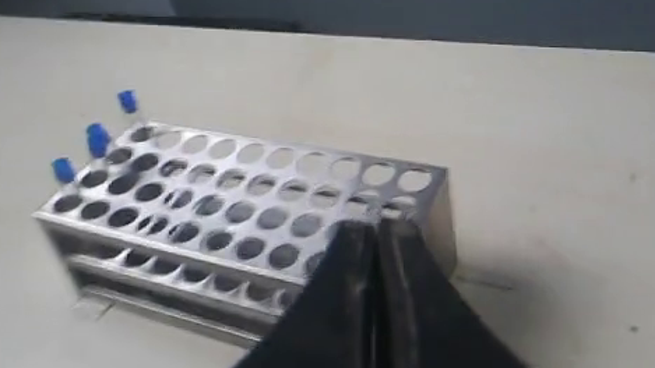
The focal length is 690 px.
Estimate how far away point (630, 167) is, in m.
0.535
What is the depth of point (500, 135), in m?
0.591
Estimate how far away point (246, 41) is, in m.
0.803
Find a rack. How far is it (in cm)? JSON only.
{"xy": [200, 205], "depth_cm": 46.1}
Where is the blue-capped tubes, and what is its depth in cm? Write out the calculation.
Location: (99, 141)
Endpoints: (99, 124), (99, 166)
Span in pixels = 166 - 124 = 42 px
Real span ≈ 3.1 cm
Depth = focal length × real span / span in pixels = 690 × 3.1 / 42 = 50.9 cm
